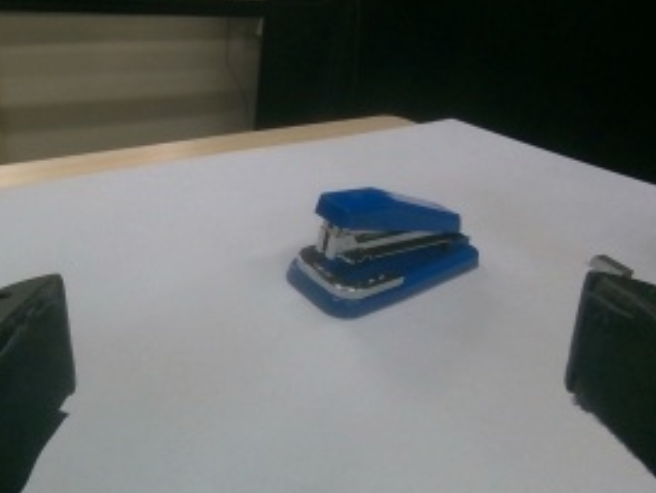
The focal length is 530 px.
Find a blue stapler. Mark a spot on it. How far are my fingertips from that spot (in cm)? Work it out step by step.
Where the fingertips would meet: at (310, 295), depth: about 11.4 cm
Blue stapler: at (392, 248), depth: about 31.7 cm
Forward = object depth - fingertip depth = 31.7 - 11.4 = 20.3 cm
Right of the fingertips: about 6.7 cm
Down from the fingertips: about -1.4 cm
Total distance = sqrt(forward^2 + right^2 + down^2) = sqrt(20.3^2 + 6.7^2 + (-1.4)^2) = 21.4 cm
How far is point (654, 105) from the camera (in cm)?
75.0
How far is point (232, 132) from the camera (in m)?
1.869
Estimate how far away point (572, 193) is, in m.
0.505
